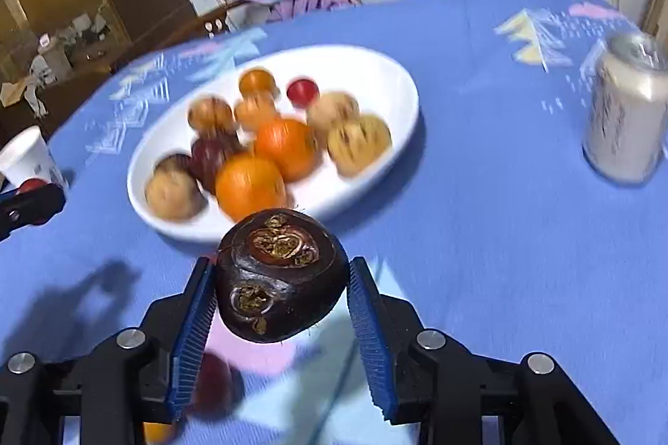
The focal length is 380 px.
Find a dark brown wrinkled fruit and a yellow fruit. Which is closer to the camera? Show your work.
Dark brown wrinkled fruit: at (280, 275), depth ≈ 10.8 cm
Yellow fruit: at (157, 434), depth ≈ 15.9 cm
Depths: 10.8 < 15.9
Closer to the camera: dark brown wrinkled fruit
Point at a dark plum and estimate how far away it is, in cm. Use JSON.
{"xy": [212, 386], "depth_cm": 16.8}
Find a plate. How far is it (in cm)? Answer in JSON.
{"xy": [396, 96], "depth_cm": 30.3}
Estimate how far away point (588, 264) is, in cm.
16.4
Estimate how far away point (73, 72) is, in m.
1.22
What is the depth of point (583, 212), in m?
0.19
